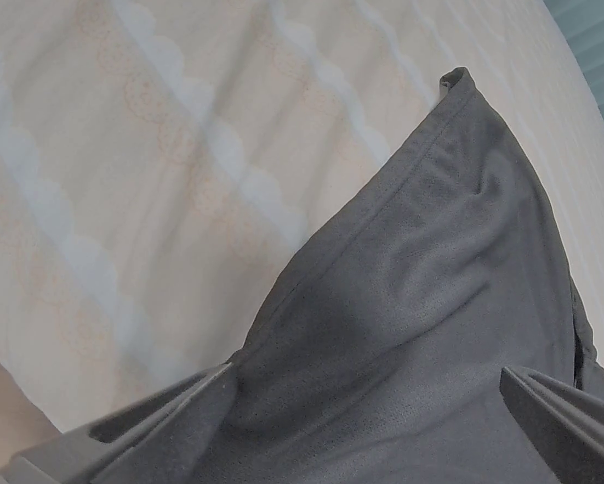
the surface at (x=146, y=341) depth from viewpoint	10.4 cm.
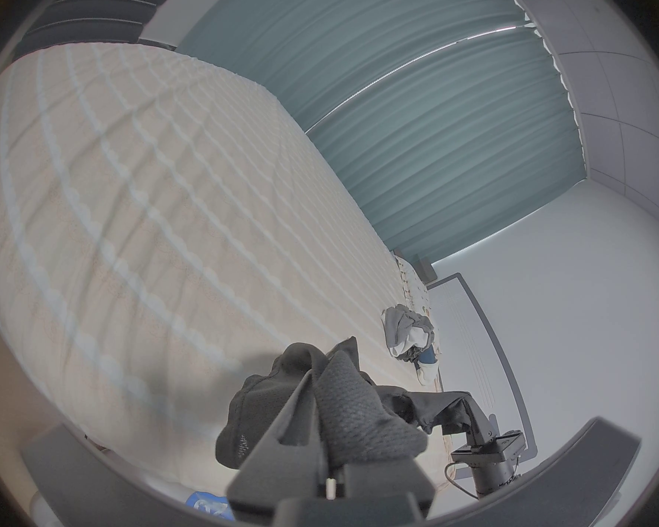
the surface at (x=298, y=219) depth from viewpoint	49.1 cm.
